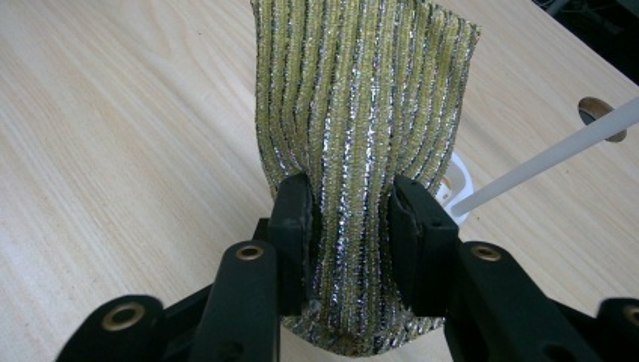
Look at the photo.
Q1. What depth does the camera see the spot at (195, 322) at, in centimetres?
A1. about 6.7 centimetres

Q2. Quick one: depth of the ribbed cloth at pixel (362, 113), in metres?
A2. about 0.090 metres

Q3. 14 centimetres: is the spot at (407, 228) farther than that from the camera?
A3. no

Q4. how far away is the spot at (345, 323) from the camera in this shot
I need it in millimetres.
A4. about 90 millimetres

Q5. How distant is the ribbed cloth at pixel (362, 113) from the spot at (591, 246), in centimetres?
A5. about 24.5 centimetres

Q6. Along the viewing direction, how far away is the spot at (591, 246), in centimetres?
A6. about 23.6 centimetres

